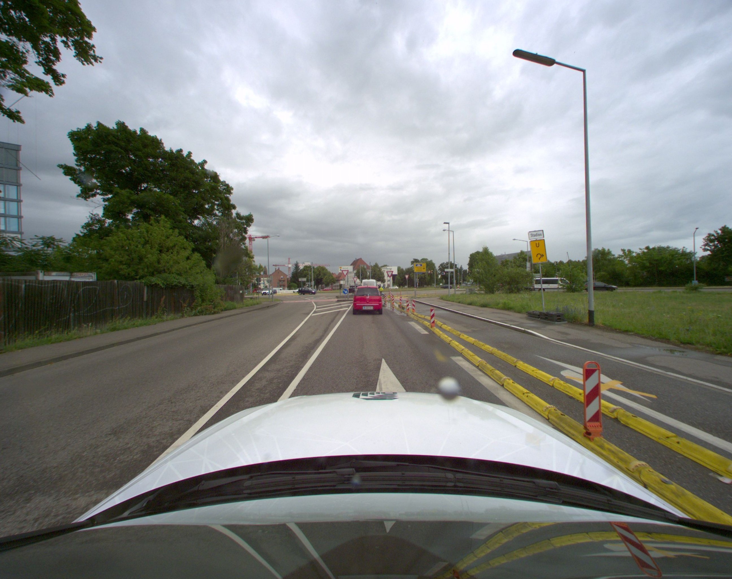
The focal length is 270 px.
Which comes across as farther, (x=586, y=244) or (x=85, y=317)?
(x=85, y=317)

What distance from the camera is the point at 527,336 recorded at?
7.94 metres

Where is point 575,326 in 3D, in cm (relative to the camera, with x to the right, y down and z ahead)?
(664, 125, 889)

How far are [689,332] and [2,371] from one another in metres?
15.8

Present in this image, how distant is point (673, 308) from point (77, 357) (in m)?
23.4

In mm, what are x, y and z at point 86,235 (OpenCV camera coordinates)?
(-20157, -3660, 19377)

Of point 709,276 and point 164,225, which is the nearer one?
point 164,225

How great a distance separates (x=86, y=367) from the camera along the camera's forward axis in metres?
6.04

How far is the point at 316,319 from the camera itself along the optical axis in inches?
515

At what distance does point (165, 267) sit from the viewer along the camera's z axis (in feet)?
58.2

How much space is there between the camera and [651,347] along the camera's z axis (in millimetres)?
7340

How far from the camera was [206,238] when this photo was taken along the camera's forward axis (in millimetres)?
24157

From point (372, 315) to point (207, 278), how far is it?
12.4 meters

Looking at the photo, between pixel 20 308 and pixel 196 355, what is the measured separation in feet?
21.1

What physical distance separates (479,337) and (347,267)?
1077 inches

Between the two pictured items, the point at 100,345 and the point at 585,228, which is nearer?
the point at 100,345

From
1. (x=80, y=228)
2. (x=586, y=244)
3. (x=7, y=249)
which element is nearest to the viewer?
(x=586, y=244)

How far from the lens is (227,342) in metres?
8.20

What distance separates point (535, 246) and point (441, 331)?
5.57 metres

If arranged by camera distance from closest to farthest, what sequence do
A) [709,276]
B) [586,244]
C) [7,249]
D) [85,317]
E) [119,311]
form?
[586,244] → [85,317] → [119,311] → [7,249] → [709,276]

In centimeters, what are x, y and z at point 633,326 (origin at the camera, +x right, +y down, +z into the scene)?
(778, 112, 812)

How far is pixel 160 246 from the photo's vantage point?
1872cm

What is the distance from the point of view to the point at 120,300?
11.9 meters
